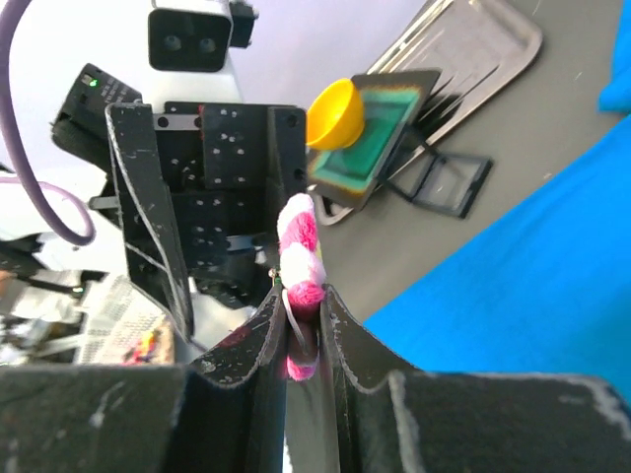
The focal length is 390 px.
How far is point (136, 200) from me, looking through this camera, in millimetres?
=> 190
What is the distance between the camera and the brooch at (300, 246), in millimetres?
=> 125
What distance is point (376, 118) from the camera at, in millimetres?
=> 564
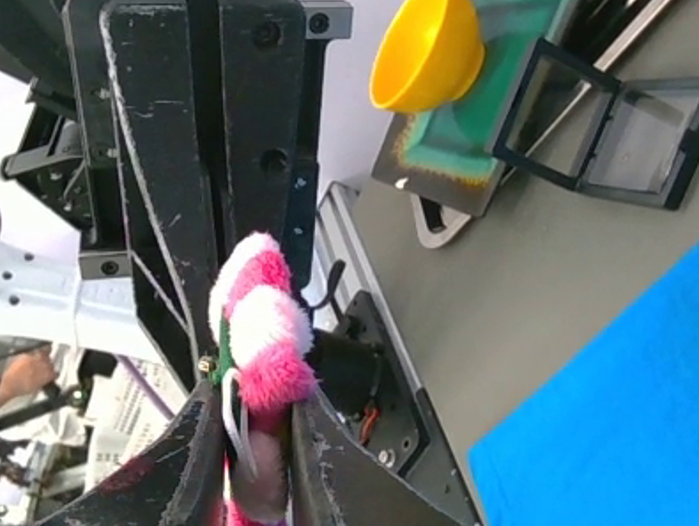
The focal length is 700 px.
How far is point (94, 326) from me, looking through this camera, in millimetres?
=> 475
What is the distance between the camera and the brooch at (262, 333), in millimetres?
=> 123
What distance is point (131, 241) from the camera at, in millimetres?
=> 205
